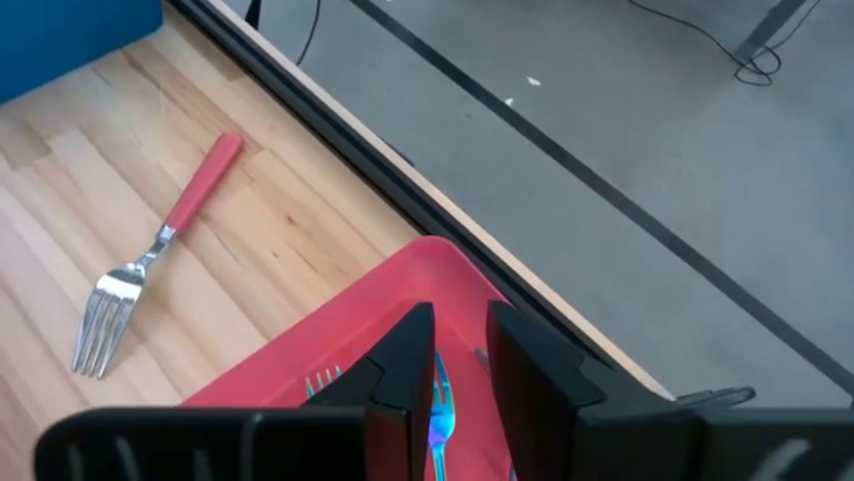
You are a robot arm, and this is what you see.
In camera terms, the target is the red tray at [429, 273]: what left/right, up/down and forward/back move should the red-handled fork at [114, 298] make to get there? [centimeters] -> Right by 18.6 cm, up by 1.3 cm, forward by 3.3 cm
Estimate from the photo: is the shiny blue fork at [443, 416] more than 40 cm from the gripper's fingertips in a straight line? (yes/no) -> No
